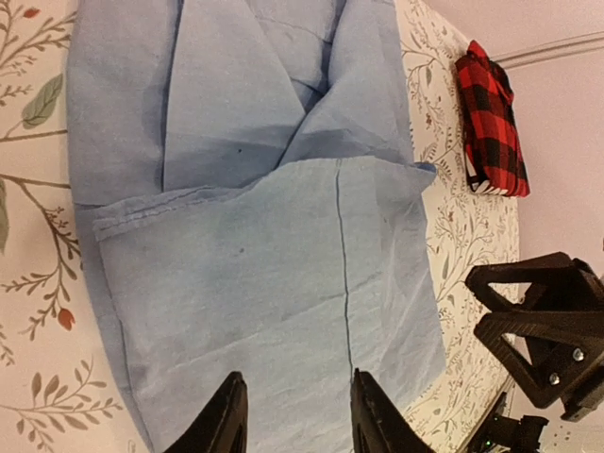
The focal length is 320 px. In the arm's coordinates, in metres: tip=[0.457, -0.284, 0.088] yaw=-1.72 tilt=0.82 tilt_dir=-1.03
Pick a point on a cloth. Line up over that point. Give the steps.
Cloth: pixel (221, 293)
Going straight down, the gripper lands at: (211, 333)
Offset right in the image ≈ 0.006 m
Offset up in the image ≈ 0.020 m
Image right, in the arm's axes = (cos(yaw), sin(yaw)) = (cos(-1.72), sin(-1.72)) = (-0.149, -0.989)
Image up, in the arm's axes = (-sin(yaw), cos(yaw)) = (0.989, -0.149)
Move = offset right * image right + offset up * image up = 0.006 * (-0.149, -0.989) + 0.020 * (0.989, -0.149) = (0.019, -0.009) m
New position = tip + move = (0.457, -0.284) + (0.019, -0.009) = (0.476, -0.293) m
Length of the move = sqrt(0.019^2 + (-0.009)^2) = 0.021 m
Lined up before moving (within 0.02 m)? 0.021 >= 0.02, so no
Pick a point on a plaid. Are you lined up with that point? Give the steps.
Plaid: pixel (495, 170)
Going straight down, the gripper lands at: (211, 333)
Offset right in the image ≈ 0.355 m
Offset up in the image ≈ 0.125 m
Image right, in the arm's axes = (cos(yaw), sin(yaw)) = (cos(-1.72), sin(-1.72)) = (-0.149, -0.989)
Image up, in the arm's axes = (-sin(yaw), cos(yaw)) = (0.989, -0.149)
Move = offset right * image right + offset up * image up = 0.355 * (-0.149, -0.989) + 0.125 * (0.989, -0.149) = (0.071, -0.370) m
New position = tip + move = (0.457, -0.284) + (0.071, -0.370) = (0.528, -0.654) m
Length of the move = sqrt(0.071^2 + (-0.370)^2) = 0.377 m
Lined up (within 0.02 m)? 0.377 >= 0.02, so no
